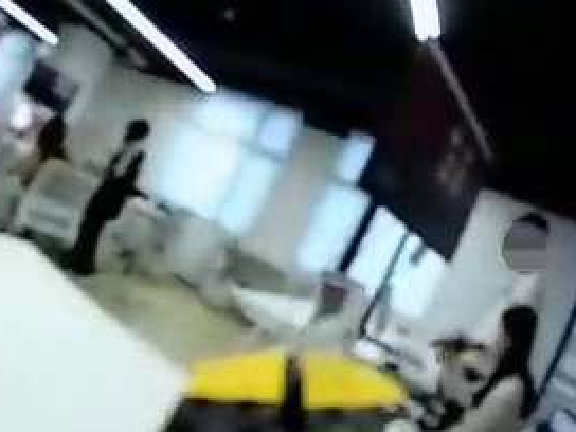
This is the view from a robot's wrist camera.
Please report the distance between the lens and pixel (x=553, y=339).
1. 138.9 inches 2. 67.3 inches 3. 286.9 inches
1
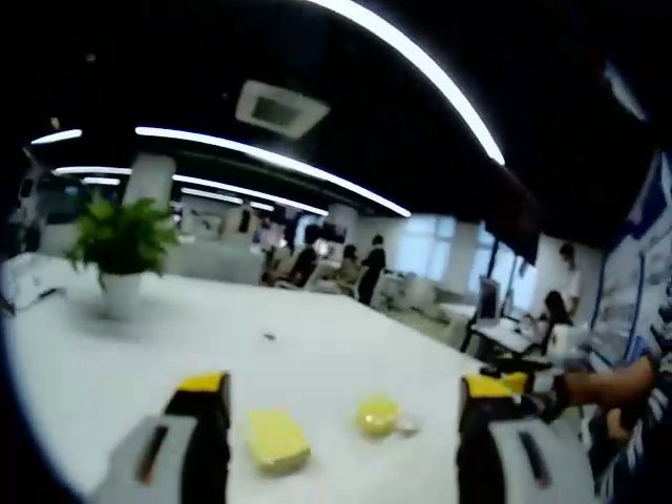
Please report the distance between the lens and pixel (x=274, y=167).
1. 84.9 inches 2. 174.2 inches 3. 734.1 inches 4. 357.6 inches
2
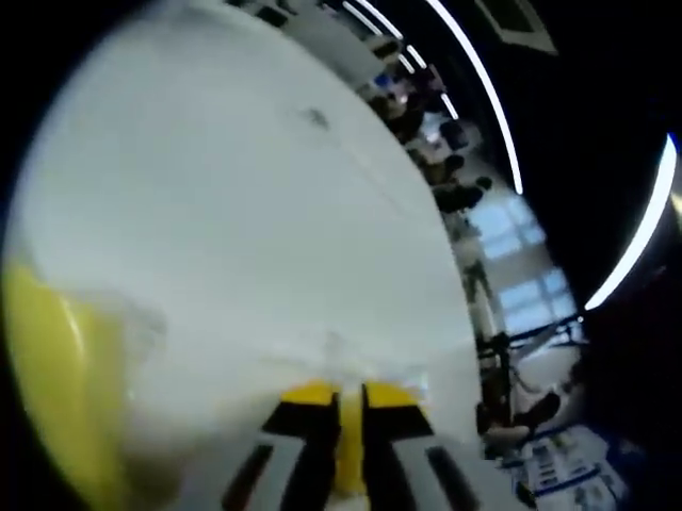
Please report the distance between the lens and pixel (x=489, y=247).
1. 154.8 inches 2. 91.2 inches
1
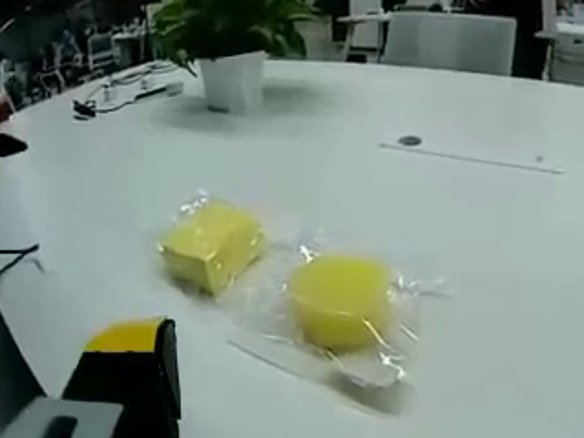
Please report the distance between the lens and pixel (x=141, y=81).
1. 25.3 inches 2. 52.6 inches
2
